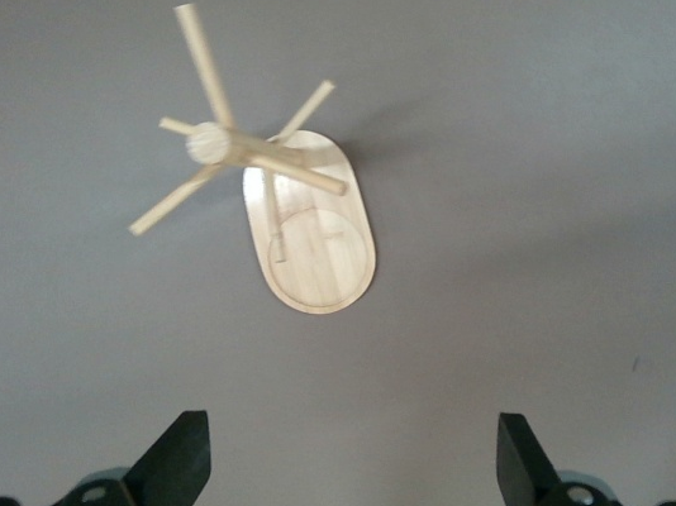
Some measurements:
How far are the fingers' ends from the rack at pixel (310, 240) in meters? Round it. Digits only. 0.44
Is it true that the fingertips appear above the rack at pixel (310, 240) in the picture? no
